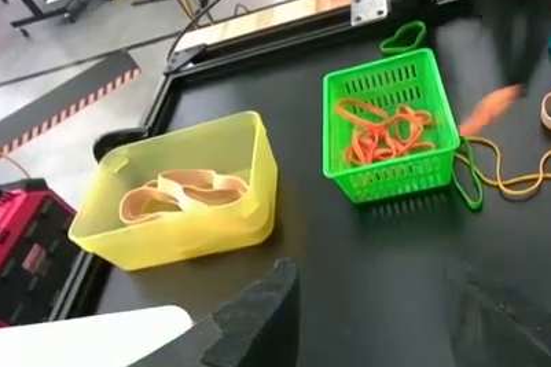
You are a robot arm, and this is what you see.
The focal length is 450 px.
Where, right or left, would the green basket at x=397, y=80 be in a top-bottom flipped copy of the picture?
right
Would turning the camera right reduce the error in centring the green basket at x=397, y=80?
yes
